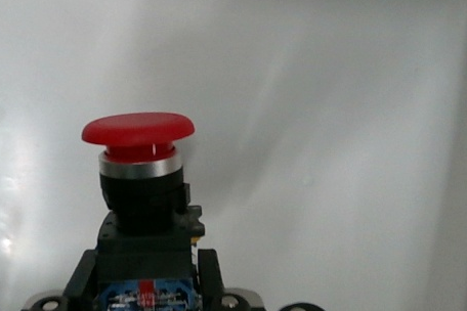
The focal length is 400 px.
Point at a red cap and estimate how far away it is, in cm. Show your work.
Position in the image: (135, 138)
Edge pixels: (82, 137), (183, 137)
Apparent size = 183 - 82 = 101 px
Real size ≈ 3.6 cm
Distance = focal length × real size / apparent size = 400 × 3.6 / 101 = 14.3 cm
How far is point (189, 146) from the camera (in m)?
0.260
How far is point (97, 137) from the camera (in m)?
0.136
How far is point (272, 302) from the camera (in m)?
0.272
